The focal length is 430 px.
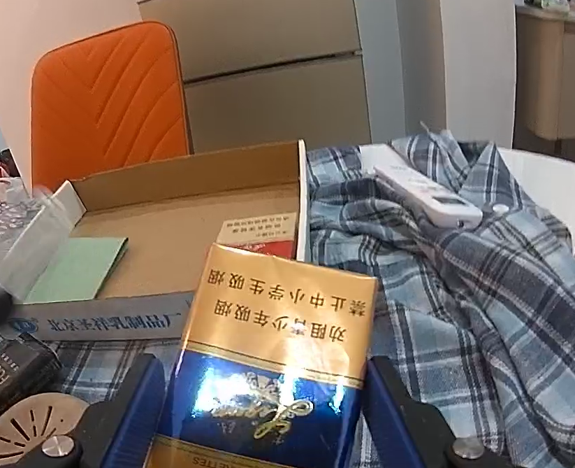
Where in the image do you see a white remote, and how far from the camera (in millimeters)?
(425, 195), 300 millimeters

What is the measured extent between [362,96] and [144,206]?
2.667 feet

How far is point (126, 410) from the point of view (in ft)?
0.284

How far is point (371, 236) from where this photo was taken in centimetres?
31.0

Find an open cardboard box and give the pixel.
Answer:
(189, 188)

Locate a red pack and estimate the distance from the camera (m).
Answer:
[260,232], 0.296 m

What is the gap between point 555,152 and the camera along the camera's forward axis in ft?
5.266

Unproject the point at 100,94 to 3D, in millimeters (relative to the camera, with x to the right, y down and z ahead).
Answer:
(-304, -233, 634)

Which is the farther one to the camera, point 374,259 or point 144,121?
point 144,121

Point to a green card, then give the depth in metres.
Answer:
(76, 268), 0.322 metres

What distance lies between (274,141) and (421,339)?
3.124 feet

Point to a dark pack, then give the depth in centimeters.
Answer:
(8, 380), 20.6 centimeters

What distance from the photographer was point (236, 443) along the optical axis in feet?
0.336

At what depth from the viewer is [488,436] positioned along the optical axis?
165 mm

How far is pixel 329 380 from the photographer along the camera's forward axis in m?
0.110

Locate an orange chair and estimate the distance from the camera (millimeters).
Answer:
(110, 99), 631 millimeters

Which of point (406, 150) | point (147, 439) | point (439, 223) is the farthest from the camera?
point (406, 150)

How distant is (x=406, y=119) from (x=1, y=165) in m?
2.536

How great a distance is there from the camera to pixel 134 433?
0.282 feet

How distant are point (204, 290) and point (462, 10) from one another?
3.908ft

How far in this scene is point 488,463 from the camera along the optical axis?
6.9 cm

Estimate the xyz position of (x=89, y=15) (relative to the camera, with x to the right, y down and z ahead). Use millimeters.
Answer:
(-728, -835, 1341)

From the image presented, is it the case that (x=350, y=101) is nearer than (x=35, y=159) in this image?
No
